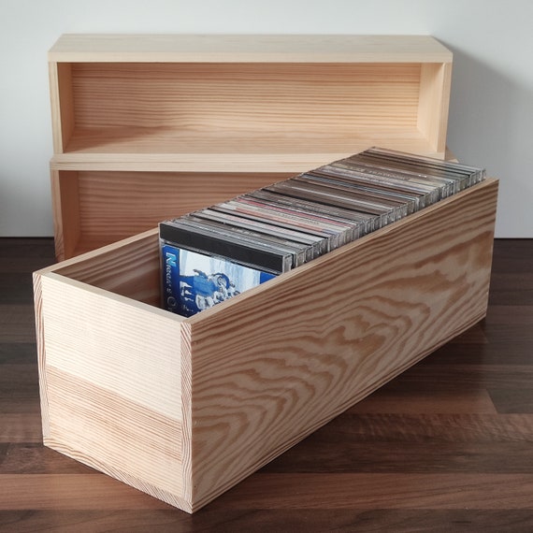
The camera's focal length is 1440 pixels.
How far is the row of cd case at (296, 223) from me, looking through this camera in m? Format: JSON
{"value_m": 1.4}

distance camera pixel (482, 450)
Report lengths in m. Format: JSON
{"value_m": 1.4}

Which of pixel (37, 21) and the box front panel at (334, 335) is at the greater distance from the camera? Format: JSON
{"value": "pixel (37, 21)"}

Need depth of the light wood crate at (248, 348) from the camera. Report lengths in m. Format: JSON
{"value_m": 1.2}

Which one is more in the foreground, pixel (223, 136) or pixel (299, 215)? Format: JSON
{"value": "pixel (299, 215)"}

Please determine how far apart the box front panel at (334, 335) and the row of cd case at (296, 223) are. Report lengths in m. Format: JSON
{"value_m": 0.1}

